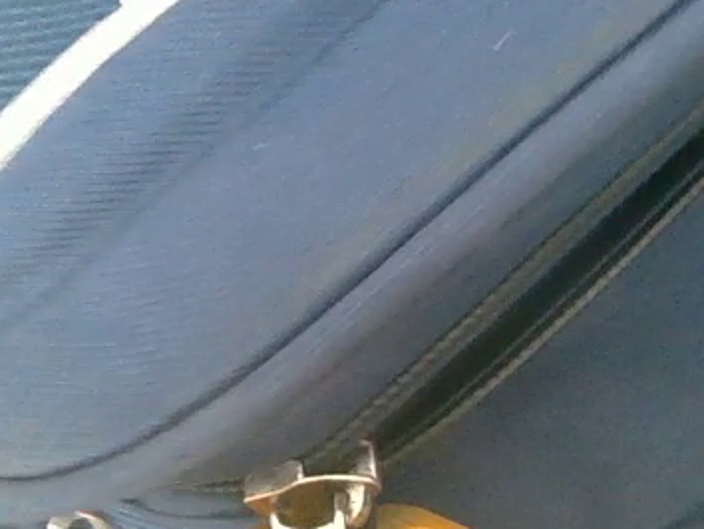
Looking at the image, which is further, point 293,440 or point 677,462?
point 677,462

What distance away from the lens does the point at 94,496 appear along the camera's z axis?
0.302 feet

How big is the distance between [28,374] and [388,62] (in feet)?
0.191

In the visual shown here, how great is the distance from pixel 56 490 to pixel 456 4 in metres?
0.074

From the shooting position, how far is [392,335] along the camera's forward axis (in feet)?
0.289

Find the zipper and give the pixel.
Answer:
(617, 251)

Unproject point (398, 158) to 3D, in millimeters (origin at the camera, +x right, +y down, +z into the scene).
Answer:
(5, -12, 89)

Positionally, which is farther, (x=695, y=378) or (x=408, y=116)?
(x=695, y=378)

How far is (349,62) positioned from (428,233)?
0.95 inches

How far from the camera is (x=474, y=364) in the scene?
0.327ft

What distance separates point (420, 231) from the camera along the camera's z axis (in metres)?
0.086

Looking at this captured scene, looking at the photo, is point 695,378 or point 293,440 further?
point 695,378

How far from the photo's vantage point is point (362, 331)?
8.7 cm

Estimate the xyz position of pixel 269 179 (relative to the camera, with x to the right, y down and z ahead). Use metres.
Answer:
(-0.010, -0.010, 0.094)

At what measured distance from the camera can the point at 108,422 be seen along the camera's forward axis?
0.301 feet

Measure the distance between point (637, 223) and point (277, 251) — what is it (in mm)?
46

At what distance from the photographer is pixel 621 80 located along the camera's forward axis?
83 mm

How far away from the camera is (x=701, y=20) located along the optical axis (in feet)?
0.270
